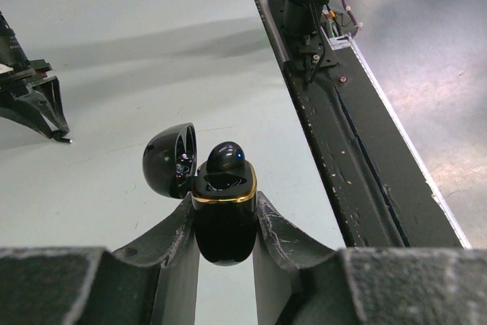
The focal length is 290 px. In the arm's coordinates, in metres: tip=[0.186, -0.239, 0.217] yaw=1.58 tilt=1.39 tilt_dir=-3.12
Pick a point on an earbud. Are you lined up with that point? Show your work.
Earbud: at (226, 158)
Spot straight below the gripper: (228, 199)
Gap right in the image ≈ 0.004 m
Gap up in the image ≈ -0.006 m, ignoring height (the point only appears above the landing spot because of the viewpoint)
Image right, in the arm's axes = (cos(yaw), sin(yaw)) = (cos(1.58), sin(1.58)) = (-0.009, 1.000)
Image up, in the arm's axes = (-sin(yaw), cos(yaw)) = (-1.000, -0.009)
Move = gap right × image right + gap up × image up = 0.004 × (-0.009, 1.000) + (-0.006) × (-1.000, -0.009) = (0.006, 0.004) m
New position = tip + move = (0.186, -0.239) + (0.006, 0.004) = (0.192, -0.235) m
Length of the move = √(0.006² + 0.004²) = 0.007 m
Lined up (within 0.02 m)? 0.007 < 0.02, so yes
